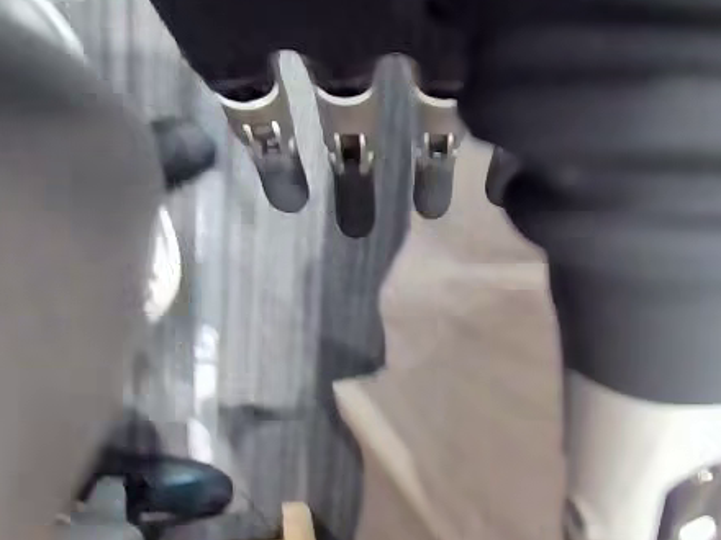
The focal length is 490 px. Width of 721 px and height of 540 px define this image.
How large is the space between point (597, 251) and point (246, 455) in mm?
660

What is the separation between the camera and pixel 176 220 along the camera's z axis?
60.0 cm

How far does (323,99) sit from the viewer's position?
5.07 inches

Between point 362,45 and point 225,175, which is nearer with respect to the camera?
point 362,45

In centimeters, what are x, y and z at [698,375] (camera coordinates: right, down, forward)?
(3.7, 1.2, 5.1)

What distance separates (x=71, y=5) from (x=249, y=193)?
0.25m

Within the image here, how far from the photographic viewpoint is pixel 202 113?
0.59 meters

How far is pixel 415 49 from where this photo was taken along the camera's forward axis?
78 millimetres

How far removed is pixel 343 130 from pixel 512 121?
94mm

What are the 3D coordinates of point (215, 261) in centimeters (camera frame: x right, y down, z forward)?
(-17.4, -1.0, 61.6)

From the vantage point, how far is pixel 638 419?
0.181ft

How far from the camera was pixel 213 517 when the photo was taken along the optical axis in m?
0.64

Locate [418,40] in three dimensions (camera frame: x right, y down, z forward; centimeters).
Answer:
(0.8, -3.3, 7.3)

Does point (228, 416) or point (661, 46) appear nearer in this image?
point (661, 46)

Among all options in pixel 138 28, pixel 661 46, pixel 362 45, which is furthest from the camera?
pixel 138 28

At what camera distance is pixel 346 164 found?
0.502 feet

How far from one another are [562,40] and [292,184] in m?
0.11

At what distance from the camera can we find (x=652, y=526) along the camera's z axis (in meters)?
0.06

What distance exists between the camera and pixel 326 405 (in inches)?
26.08

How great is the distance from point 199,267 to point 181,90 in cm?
19.8

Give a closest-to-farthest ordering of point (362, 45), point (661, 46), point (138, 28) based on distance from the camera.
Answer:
point (661, 46) < point (362, 45) < point (138, 28)

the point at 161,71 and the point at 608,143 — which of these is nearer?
the point at 608,143
